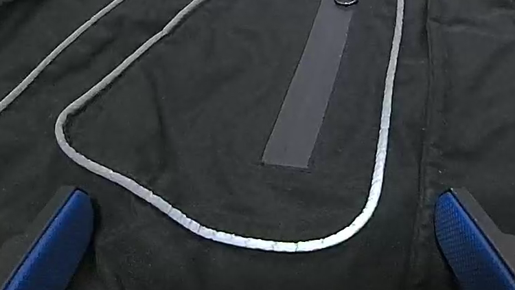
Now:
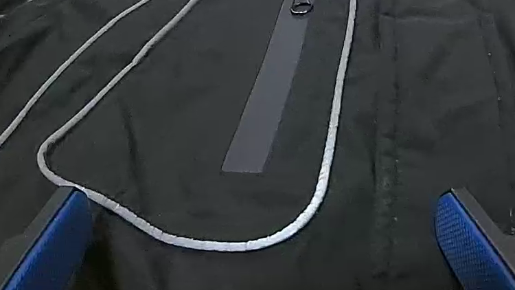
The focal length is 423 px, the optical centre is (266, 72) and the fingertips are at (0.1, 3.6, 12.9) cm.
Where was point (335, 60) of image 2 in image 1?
[383, 59]
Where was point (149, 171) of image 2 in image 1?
[181, 156]
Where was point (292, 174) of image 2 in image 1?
[340, 174]
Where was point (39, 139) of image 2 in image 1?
[55, 106]
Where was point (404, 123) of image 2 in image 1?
[451, 133]
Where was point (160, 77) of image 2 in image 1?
[193, 51]
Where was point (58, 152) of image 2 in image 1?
[77, 124]
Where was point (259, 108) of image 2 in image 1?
[301, 98]
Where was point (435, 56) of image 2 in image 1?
[481, 69]
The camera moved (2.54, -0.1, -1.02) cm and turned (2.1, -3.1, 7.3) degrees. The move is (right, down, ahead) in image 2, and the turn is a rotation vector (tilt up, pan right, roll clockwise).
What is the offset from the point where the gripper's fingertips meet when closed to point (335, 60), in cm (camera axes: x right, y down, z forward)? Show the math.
Match in image 1: (383, 59)
Lens distortion: small
Corrected for the turn = (383, 59) rotated by (-2.1, 3.1, -7.3) degrees = (406, 58)
Parallax in x = 406 − 335 = 71 px
Pixels from centre = 406 − 266 = 140 px
Depth = (focal length × move right − pixels from centre × move ahead) ÷ parallax = (423 × 2.54 − 140 × (-1.02)) ÷ 71 = (1074.42 − (-142.8)) ÷ 71 = 1217.22 ÷ 71 = 17.1 cm
Right of the camera = (x − centre x) × depth ÷ focal length = (335 − 266) × 17.1 ÷ 423 = 2.8 cm
Down from the camera = (y − centre y) × depth ÷ focal length = (60 − 72) × 17.1 ÷ 423 = -0.5 cm
From the fingertips = (right, down, depth) − fingertips = (2.8, -0.5, 17.1) − (0.1, 3.6, 12.9) = (2.7, -4.1, 4.2) cm
Between the fingers? no
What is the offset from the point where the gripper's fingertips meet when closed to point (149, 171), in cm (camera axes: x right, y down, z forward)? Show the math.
Match in image 1: (181, 156)
Lens distortion: small
Corrected for the turn = (181, 156) rotated by (-2.1, 3.1, -7.3) degrees = (216, 180)
Parallax in x = 216 − 149 = 67 px
Pixels from centre = 216 − 266 = -50 px
Depth = (focal length × move right − pixels from centre × move ahead) ÷ parallax = (423 × 2.54 − (-50) × (-1.02)) ÷ 67 = (1074.42 − 51) ÷ 67 = 1023.42 ÷ 67 = 15.3 cm
Right of the camera ≈ -4.4 cm
Down from the camera ≈ 3.7 cm
From the fingertips = (right, down, depth) − fingertips = (-4.4, 3.7, 15.3) − (0.1, 3.6, 12.9) = (-4.5, 0.1, 2.4) cm
Between the fingers? no
